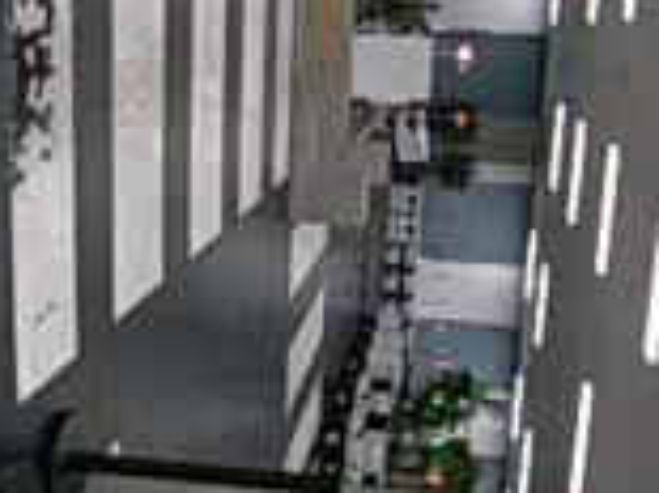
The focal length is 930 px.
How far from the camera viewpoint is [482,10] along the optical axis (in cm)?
1305.8

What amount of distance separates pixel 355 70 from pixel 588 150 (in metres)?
2.953

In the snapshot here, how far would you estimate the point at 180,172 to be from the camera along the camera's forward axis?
3958 mm

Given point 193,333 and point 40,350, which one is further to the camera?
point 193,333

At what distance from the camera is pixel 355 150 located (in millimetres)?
8080

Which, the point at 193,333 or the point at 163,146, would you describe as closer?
the point at 163,146

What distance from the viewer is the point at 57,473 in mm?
2858

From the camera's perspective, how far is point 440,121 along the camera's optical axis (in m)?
13.400

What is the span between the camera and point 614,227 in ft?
26.888

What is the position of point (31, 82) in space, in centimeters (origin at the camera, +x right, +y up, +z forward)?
(-81.3, 44.9, 251.9)

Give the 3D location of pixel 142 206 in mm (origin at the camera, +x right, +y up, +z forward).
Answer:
(-707, 155, 3501)

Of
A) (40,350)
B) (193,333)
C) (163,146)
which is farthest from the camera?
(193,333)

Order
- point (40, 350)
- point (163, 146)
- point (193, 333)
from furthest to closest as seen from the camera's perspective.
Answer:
1. point (193, 333)
2. point (163, 146)
3. point (40, 350)

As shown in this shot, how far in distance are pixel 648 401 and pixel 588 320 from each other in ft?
8.649

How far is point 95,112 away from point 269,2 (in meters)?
2.744

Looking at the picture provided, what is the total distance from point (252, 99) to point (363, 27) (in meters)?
3.955

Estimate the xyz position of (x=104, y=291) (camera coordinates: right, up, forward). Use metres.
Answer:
(-0.779, -0.153, 3.209)

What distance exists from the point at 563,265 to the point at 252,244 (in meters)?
6.332

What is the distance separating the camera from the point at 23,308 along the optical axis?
258.1 cm

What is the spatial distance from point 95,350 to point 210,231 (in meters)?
1.437

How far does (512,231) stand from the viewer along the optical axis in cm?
1363.2

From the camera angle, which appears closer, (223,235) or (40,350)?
(40,350)

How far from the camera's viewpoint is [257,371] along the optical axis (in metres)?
6.045
